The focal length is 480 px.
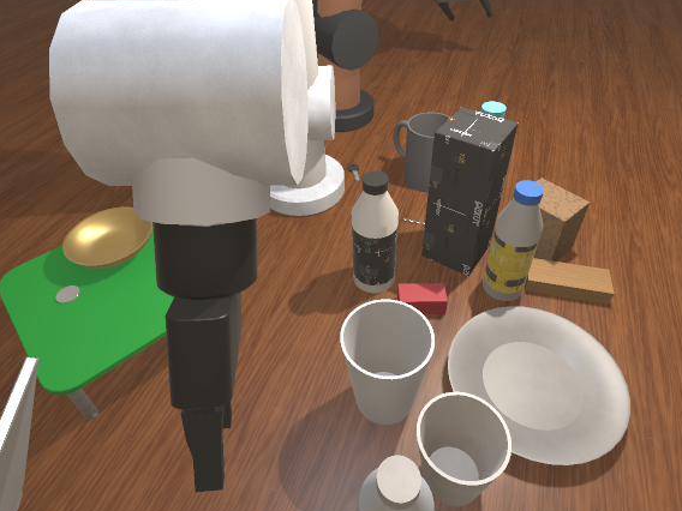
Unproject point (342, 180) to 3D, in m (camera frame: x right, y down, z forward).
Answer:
(0.003, -0.123, 0.769)

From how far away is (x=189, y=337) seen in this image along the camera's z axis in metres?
0.266

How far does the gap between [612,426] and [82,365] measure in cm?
53.3

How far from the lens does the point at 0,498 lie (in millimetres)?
360

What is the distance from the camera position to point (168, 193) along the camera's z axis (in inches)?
10.20

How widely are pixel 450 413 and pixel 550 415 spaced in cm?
12.8

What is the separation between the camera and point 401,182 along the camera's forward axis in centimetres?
81.0

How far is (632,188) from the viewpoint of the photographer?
77.7 cm

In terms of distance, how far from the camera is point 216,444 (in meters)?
0.301

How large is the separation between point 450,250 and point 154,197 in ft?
1.505

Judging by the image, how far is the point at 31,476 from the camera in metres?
0.499

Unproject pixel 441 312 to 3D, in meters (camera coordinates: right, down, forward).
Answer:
(0.127, 0.070, 0.613)

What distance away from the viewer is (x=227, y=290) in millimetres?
291

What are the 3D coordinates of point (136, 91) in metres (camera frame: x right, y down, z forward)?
(-0.101, -0.081, 0.231)

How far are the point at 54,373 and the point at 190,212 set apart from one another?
33.2 centimetres

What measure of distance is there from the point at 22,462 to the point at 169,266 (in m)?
0.279

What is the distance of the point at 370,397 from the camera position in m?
0.473

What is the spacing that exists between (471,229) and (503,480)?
277 millimetres
